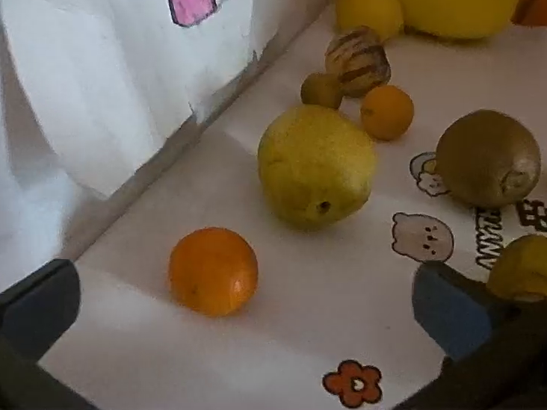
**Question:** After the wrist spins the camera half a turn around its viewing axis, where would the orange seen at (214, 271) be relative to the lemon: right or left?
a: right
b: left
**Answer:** a: right

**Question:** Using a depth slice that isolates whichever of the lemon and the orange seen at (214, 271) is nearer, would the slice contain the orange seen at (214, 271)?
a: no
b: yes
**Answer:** b: yes

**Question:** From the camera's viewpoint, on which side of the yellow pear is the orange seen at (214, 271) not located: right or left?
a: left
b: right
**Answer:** b: right

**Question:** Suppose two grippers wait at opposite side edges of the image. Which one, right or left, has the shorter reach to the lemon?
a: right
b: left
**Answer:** a: right

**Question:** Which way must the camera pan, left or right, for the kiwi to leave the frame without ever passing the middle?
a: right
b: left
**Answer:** b: left

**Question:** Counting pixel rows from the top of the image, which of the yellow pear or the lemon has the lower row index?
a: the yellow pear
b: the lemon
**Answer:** b: the lemon

